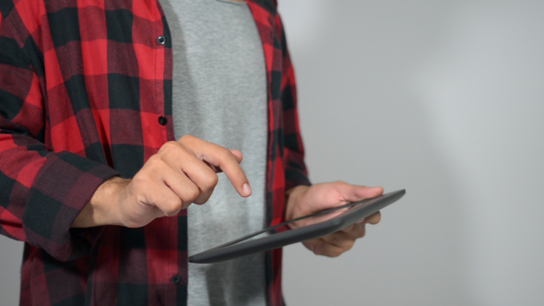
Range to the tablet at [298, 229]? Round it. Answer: About 56 cm.
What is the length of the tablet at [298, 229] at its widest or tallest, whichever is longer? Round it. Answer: About 24 cm.
